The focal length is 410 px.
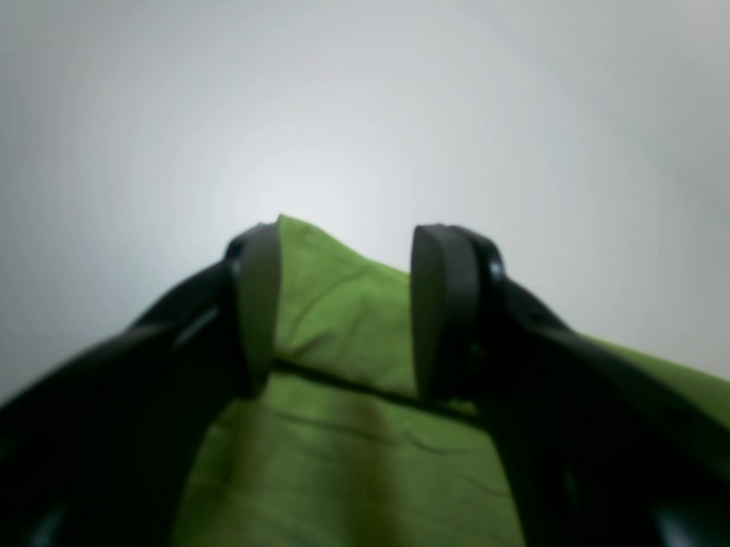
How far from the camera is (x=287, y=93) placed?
0.229 metres

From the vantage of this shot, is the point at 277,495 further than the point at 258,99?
No

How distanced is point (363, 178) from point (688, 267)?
0.190 m

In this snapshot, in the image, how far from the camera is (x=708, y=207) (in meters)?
0.259

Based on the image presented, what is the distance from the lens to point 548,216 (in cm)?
23.1

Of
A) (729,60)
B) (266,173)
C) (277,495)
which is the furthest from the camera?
(729,60)

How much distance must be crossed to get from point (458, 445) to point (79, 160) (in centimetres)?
21.5

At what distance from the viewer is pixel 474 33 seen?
0.278m

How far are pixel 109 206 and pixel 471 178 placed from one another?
18.2 centimetres

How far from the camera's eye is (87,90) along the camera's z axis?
20.5cm

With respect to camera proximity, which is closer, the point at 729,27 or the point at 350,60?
the point at 350,60

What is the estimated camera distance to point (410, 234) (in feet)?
0.686

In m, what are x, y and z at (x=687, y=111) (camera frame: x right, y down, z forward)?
(0.221, -0.111, 0.290)

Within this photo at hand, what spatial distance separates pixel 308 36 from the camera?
0.249 m

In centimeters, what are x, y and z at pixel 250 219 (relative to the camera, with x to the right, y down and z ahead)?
(-5.4, -2.5, 19.5)

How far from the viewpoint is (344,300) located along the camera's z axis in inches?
7.30

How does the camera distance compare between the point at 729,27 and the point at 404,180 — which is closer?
the point at 404,180

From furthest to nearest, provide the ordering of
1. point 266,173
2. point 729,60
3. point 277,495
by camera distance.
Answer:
point 729,60, point 266,173, point 277,495

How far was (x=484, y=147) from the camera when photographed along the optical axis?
0.791 ft

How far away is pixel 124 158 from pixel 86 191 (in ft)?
0.078

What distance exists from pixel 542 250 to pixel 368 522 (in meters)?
0.156

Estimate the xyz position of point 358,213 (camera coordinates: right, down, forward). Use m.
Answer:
(-0.003, -0.030, 0.208)

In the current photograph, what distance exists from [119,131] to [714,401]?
31.3 cm
